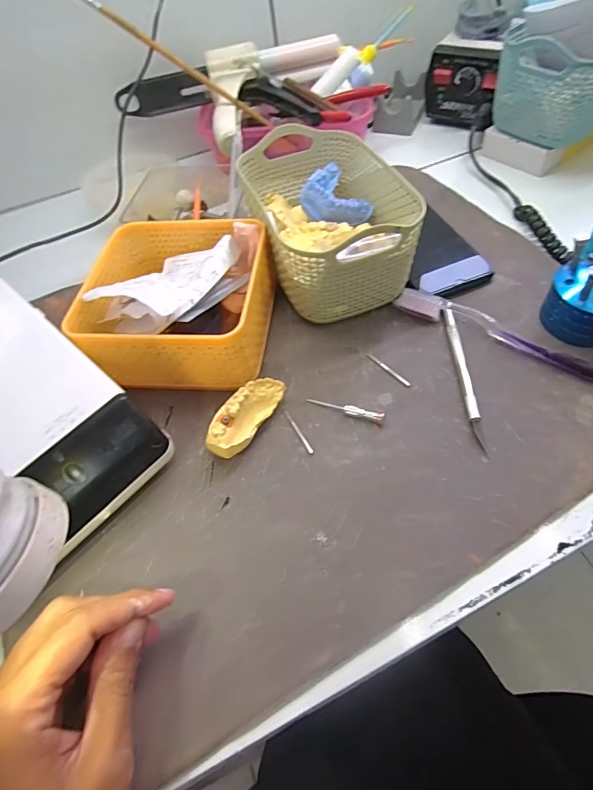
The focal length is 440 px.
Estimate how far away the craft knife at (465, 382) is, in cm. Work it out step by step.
Edge pixels: (446, 307), (484, 454)
Physical size across the view ≈ 11.4 cm
Apparent size = √((484 - 446)² + (454 - 307)²) = 152 px
Depth = focal length × physical size / apparent size = 440 × 11.4 / 152 = 33.0 cm
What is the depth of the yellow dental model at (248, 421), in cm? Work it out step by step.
Edge pixels: (272, 378), (213, 455)
Physical size across the view ≈ 6.8 cm
Apparent size = √((272 - 213)² + (455 - 378)²) = 97 px
Depth = focal length × physical size / apparent size = 440 × 6.8 / 97 = 30.8 cm
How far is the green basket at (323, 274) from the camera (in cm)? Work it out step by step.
Edge pixels: (293, 123), (372, 310)
Physical size across the view ≈ 17.7 cm
Apparent size = √((372 - 293)² + (310 - 123)²) = 203 px
Depth = focal length × physical size / apparent size = 440 × 17.7 / 203 = 38.4 cm
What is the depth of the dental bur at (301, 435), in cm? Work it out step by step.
Edge pixels: (284, 411), (312, 455)
Physical size across the view ≈ 3.7 cm
Apparent size = √((312 - 284)² + (455 - 411)²) = 52 px
Depth = focal length × physical size / apparent size = 440 × 3.7 / 52 = 31.3 cm
